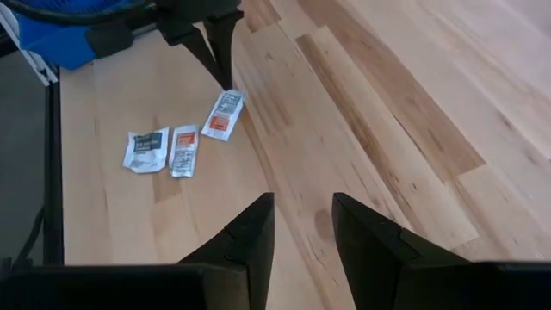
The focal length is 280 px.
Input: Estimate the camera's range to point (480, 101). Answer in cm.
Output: 27.2 centimetres
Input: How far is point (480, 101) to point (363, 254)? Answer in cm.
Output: 27.4 centimetres
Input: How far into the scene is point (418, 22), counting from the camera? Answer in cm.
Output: 32.6 centimetres
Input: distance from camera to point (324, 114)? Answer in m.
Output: 0.296 metres
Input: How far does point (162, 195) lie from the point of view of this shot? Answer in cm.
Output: 28.8 centimetres
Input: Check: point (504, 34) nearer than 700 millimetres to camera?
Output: Yes
